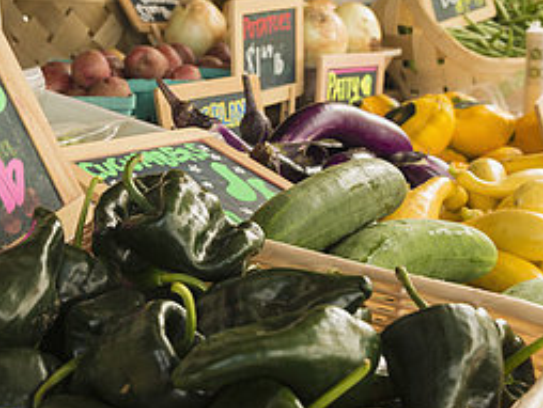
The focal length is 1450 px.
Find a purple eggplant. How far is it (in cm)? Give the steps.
Position in the image: (343, 129)
Edges: (278, 124), (411, 142)
Span in the image = sqrt((411 - 278)^2 + (142 - 124)^2) = 134 px
Actual span ≈ 15.9 cm
Distance from the camera = focal length * actual span / span in the image = 1450 * 15.9 / 134 = 172.1 cm
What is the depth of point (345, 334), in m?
0.990
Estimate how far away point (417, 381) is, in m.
1.005
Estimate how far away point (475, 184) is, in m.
1.611
